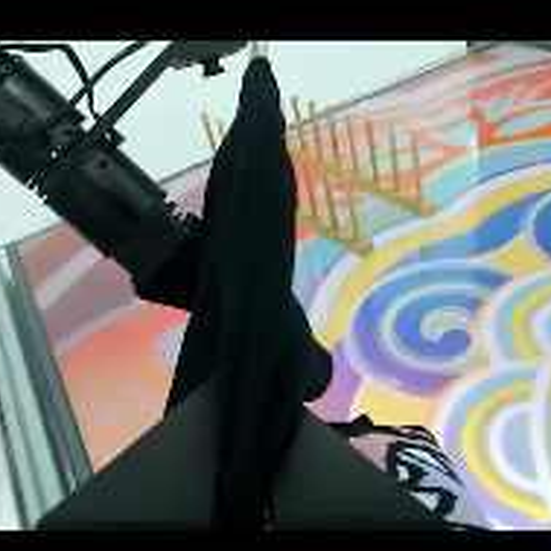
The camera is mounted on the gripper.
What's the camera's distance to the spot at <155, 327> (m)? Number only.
0.779
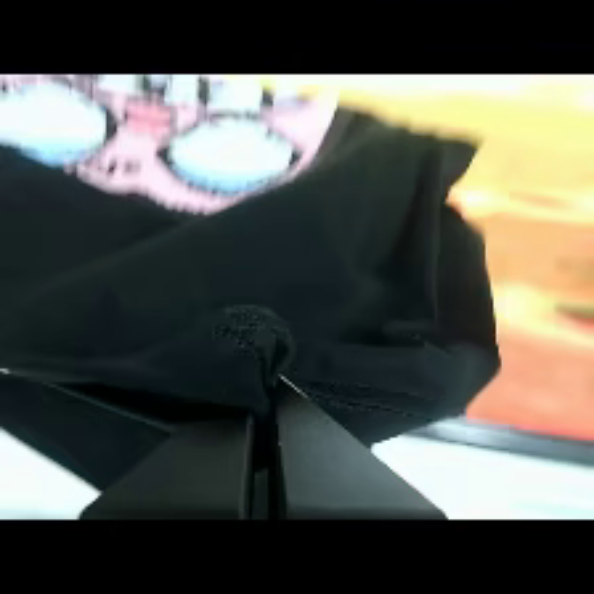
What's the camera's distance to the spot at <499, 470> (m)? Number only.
0.480
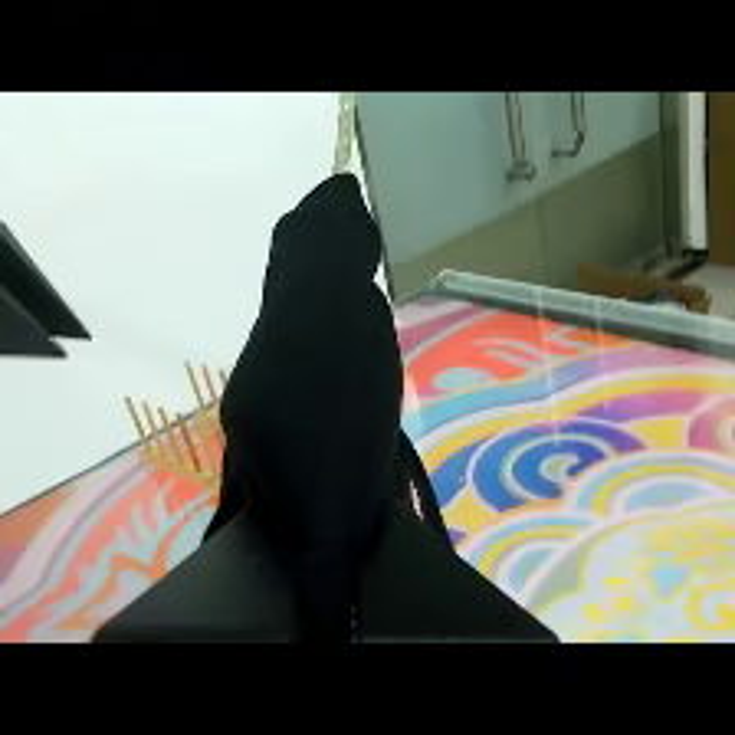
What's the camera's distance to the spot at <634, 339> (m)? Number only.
1.089
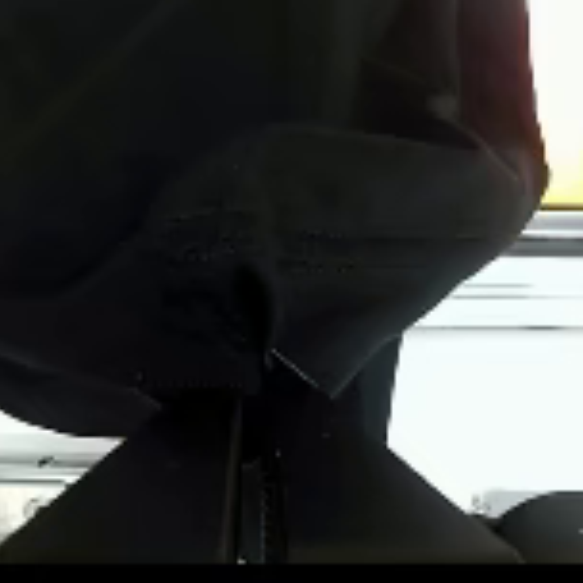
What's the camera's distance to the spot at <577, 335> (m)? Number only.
0.466
